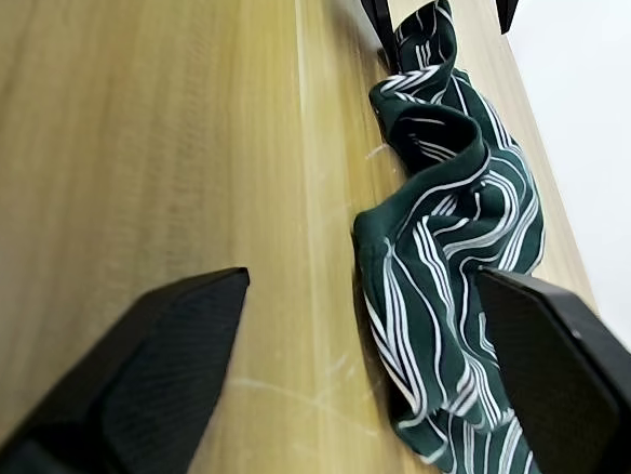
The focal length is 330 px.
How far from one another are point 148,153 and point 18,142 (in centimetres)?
3.3

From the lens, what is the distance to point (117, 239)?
3.97 inches

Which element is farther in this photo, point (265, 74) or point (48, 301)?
point (265, 74)

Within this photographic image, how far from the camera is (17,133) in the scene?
92 millimetres

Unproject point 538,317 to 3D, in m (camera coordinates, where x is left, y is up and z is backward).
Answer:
(-0.046, -0.016, -0.064)

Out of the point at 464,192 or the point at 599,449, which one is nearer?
the point at 599,449

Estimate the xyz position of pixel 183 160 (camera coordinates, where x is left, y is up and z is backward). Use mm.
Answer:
(48, 28, -124)

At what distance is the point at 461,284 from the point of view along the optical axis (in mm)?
199

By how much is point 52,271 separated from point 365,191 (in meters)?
0.153

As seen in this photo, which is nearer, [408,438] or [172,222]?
[172,222]

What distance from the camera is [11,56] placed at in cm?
9.7

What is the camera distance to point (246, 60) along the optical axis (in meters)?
0.164

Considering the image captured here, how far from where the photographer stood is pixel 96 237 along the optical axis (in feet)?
0.320

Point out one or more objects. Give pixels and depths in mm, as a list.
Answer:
- T-shirt (444,213): 196 mm

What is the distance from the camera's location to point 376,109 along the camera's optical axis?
23.4 centimetres

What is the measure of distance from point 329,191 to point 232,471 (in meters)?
0.128

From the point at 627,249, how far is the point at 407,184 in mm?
663

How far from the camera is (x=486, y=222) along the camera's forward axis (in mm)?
199
